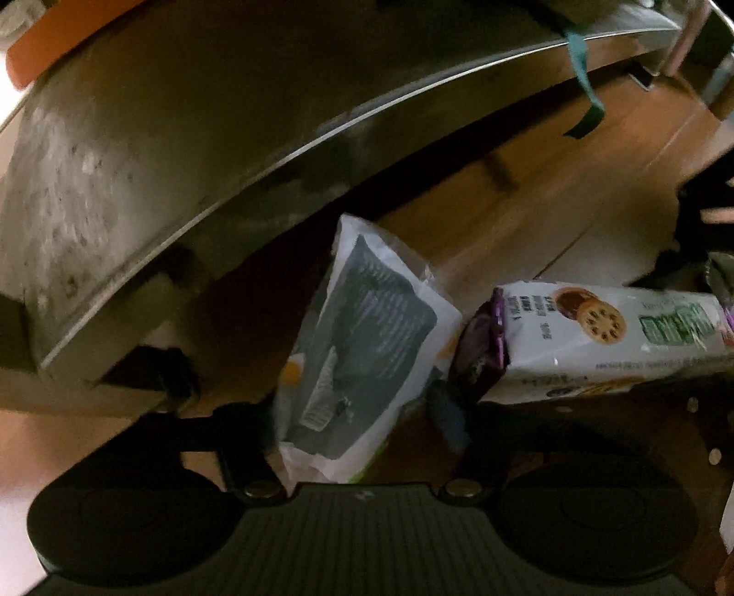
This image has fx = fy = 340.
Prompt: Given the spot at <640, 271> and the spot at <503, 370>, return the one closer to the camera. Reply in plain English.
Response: Of the spot at <640, 271> and the spot at <503, 370>, the one in front from the camera's view is the spot at <503, 370>.

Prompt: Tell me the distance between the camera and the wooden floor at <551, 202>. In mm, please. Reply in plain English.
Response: The wooden floor at <551, 202> lies at roughly 182 mm from the camera.

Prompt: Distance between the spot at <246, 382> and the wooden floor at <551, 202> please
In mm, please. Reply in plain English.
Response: The spot at <246, 382> and the wooden floor at <551, 202> sit about 202 mm from each other.

